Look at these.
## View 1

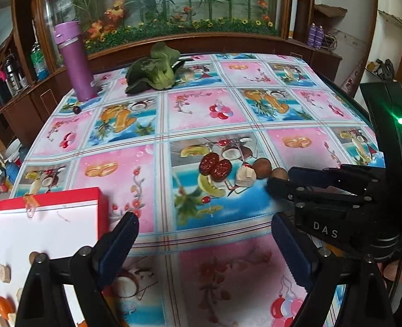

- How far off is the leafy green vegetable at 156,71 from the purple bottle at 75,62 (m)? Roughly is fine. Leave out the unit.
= 0.22
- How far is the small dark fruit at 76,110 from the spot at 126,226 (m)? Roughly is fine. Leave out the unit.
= 0.37
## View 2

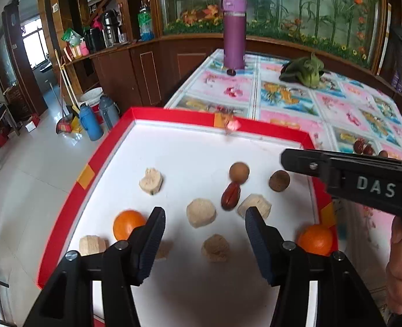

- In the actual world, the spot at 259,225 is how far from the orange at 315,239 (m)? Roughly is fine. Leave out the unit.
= 0.08
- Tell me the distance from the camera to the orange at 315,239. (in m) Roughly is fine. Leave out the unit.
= 0.12
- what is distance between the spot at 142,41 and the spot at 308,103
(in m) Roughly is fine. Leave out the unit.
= 1.33
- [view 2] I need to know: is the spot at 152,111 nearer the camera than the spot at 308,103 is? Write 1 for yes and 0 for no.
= 1
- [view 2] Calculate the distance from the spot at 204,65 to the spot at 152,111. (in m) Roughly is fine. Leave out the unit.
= 0.28
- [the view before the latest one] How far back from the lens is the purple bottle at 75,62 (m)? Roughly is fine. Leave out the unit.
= 0.29
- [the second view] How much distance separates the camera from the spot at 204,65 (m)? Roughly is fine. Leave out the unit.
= 0.44
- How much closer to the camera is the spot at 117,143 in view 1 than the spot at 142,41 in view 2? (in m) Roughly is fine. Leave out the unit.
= 0.85
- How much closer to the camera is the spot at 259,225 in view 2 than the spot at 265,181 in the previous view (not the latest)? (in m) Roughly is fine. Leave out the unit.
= 0.12
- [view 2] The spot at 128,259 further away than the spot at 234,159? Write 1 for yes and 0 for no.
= 0
